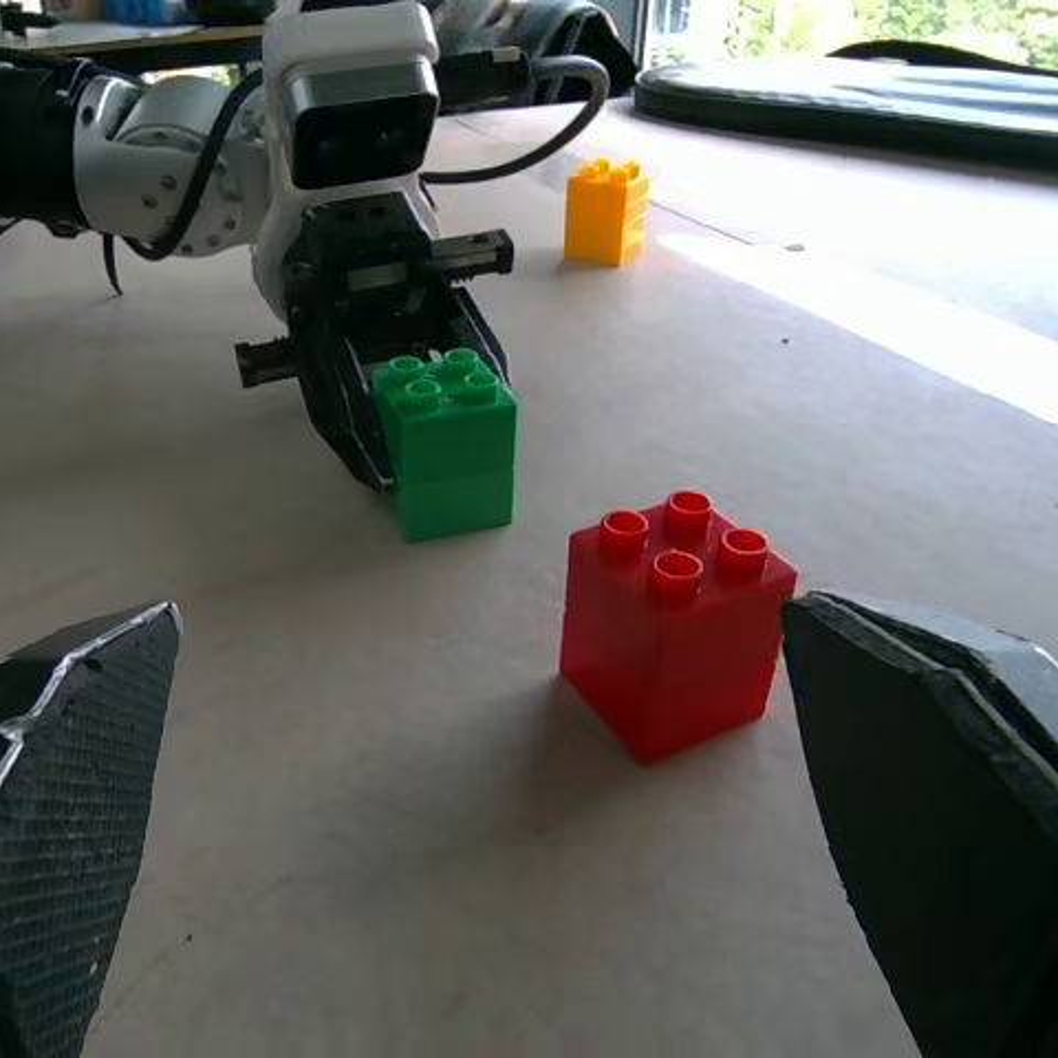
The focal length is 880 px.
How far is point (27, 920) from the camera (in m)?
0.065
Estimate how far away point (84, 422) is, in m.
0.304
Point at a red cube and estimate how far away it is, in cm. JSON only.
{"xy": [675, 622], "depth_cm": 15.4}
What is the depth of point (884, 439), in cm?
26.3
